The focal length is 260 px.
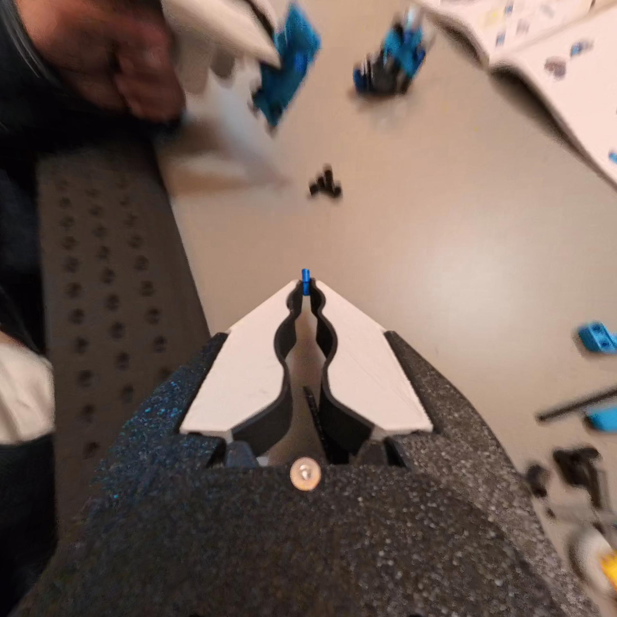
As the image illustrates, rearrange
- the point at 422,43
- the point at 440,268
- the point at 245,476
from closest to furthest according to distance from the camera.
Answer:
the point at 245,476, the point at 440,268, the point at 422,43

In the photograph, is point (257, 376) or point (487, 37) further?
point (487, 37)

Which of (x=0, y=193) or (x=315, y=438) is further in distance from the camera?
(x=0, y=193)

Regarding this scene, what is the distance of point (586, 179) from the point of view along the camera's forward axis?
16.7 centimetres

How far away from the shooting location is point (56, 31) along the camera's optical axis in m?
0.172

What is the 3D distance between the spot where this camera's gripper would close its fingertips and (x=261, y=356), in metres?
0.076

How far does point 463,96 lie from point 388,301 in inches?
7.08

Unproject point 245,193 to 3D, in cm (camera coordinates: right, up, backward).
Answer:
(-5.3, 9.5, -21.4)

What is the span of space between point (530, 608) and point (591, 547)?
13.1 cm

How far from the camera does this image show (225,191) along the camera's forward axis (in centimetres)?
21.9

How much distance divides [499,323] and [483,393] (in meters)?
0.042

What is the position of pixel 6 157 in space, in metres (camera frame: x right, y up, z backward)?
(-0.281, 0.140, -0.241)

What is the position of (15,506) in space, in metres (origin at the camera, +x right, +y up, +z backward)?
(-0.167, -0.113, -0.147)

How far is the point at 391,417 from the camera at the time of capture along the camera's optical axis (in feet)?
0.217

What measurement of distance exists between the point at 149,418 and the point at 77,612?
0.112 ft

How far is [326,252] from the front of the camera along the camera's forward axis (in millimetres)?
186

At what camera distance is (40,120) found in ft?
0.732

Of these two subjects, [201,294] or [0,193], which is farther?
[0,193]

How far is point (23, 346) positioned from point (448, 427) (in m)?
0.306

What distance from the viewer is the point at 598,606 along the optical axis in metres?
0.109

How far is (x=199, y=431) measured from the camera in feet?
0.208

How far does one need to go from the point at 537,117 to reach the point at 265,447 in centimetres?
27.4

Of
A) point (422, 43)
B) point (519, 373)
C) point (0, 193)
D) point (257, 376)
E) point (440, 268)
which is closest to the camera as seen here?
point (257, 376)

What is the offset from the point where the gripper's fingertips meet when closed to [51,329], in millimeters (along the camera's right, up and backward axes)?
(-170, -29, -20)

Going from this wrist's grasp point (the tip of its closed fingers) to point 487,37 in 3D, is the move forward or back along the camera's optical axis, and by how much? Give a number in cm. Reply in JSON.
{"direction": "forward", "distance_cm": 5.0}

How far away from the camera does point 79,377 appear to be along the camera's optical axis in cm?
15.9

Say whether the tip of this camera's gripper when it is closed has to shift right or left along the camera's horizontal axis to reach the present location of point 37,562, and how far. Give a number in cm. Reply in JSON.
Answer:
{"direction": "left", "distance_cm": 16.7}
